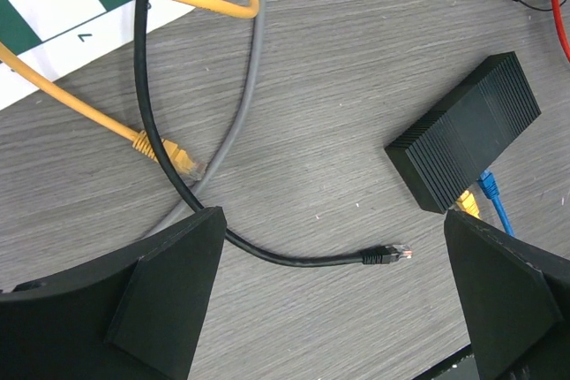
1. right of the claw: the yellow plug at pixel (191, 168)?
No.
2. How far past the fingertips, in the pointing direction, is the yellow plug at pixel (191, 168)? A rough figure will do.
7 cm.
